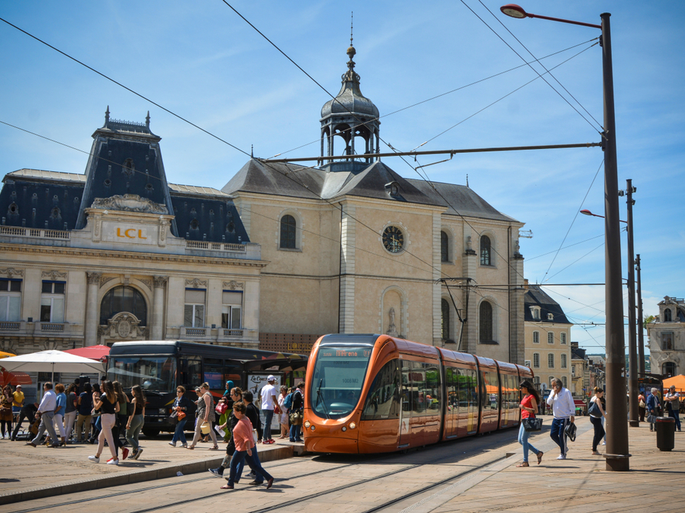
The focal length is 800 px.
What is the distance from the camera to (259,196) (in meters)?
51.2

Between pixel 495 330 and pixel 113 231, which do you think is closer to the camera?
pixel 113 231

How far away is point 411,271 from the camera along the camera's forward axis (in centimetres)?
5195

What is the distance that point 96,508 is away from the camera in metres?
10.2

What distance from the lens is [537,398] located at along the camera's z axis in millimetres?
15905

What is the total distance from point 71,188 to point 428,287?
22.9m

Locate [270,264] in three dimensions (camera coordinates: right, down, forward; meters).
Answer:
(-4.56, 0.49, 50.77)

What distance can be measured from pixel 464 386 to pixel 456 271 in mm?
35220

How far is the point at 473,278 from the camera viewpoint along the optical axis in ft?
190

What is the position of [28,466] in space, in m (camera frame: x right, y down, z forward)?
(-5.60, 3.74, 14.28)

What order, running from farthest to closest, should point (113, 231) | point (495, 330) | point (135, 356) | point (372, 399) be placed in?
point (495, 330) → point (113, 231) → point (135, 356) → point (372, 399)

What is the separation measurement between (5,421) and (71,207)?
74.7 feet

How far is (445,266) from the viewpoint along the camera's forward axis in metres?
58.2

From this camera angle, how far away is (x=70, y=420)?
777 inches

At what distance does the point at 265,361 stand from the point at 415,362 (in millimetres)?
6907

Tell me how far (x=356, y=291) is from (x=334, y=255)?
3.17 m

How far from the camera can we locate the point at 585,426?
33.1m

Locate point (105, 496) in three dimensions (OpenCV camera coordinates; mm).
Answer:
(-3371, 3415, 11390)

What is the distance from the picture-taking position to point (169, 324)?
1654 inches

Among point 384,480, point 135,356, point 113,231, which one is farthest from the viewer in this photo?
point 113,231

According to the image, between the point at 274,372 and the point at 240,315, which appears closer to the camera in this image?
the point at 274,372

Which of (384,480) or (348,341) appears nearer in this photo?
(384,480)

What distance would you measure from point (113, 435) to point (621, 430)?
9293 mm
